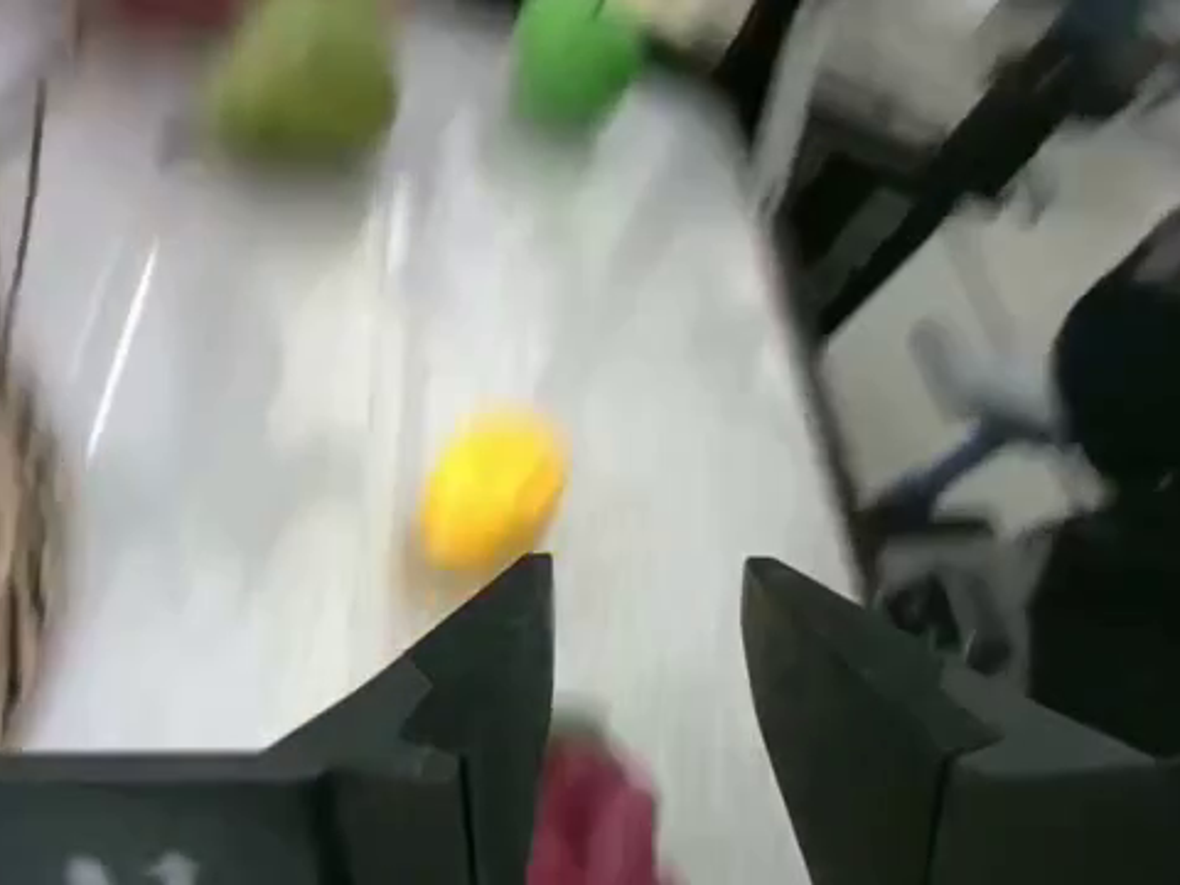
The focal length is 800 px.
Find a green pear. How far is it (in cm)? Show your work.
Pixel: (303, 97)
Edges: (212, 79), (394, 79)
Size in pixels = 394 - 212 = 182 px
Physical size ≈ 7.7 cm
Depth = focal length × physical size / size in pixels = 800 × 7.7 / 182 = 33.8 cm
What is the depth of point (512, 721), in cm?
7.3
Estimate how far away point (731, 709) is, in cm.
31.5
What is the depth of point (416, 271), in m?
0.371
